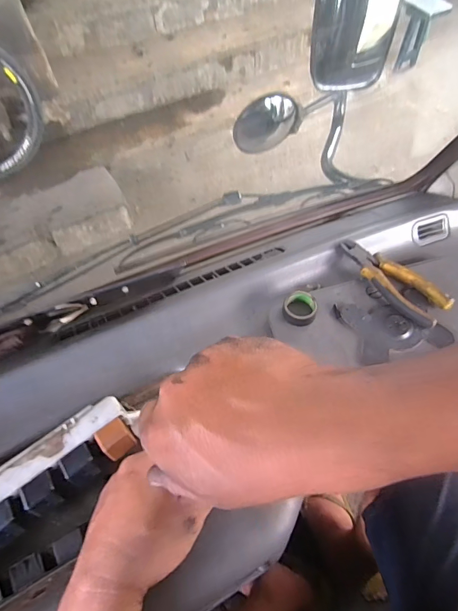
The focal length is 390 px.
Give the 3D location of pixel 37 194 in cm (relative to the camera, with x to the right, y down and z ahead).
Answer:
(-97.1, -57.4, 216.7)

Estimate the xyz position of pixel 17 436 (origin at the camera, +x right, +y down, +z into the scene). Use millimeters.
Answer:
(-213, 135, 429)

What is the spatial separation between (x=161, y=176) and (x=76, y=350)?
2.13 meters

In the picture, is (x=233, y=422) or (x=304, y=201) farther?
(x=304, y=201)

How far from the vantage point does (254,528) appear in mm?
366

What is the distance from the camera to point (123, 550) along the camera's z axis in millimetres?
313

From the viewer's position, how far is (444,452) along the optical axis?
0.18m

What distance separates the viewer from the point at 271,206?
0.59m

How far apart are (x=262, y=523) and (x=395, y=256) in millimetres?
388

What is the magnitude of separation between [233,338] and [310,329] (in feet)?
0.74

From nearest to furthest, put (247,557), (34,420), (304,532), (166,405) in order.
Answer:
(166,405), (247,557), (34,420), (304,532)

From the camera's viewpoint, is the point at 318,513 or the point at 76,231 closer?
the point at 318,513

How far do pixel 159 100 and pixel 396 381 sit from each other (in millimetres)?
2781

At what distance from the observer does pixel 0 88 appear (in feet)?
6.84

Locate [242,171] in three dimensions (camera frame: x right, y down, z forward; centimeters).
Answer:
(10.6, -87.3, 257.5)

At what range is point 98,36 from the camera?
2432 mm

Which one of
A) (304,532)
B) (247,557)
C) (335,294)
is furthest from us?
(304,532)

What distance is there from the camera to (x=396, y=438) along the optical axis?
18.7cm

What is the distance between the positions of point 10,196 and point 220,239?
2010 millimetres

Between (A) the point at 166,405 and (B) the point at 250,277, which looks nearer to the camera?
(A) the point at 166,405

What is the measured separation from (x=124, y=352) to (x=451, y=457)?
357 millimetres

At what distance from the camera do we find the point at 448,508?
43.9cm

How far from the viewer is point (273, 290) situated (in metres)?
0.51
